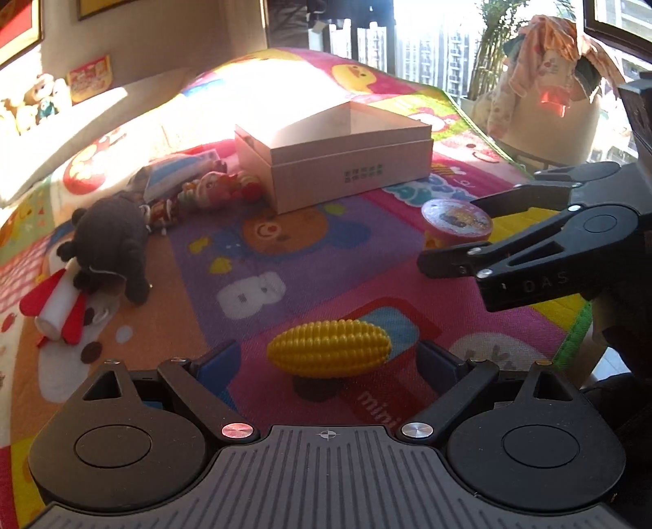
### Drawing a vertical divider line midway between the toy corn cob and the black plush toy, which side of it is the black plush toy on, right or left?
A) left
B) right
A

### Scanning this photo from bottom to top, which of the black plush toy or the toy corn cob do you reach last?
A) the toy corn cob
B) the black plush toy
B

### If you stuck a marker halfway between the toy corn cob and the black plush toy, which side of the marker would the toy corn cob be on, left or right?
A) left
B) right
B

